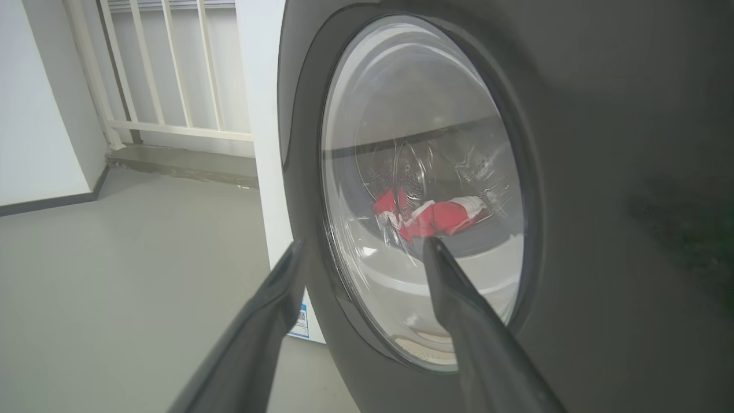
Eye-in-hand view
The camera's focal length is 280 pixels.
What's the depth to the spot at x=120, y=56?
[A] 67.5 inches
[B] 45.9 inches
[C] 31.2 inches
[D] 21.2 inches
[B]
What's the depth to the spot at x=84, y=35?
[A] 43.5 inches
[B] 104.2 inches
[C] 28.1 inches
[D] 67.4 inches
[A]
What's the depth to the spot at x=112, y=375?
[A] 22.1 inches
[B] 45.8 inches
[A]
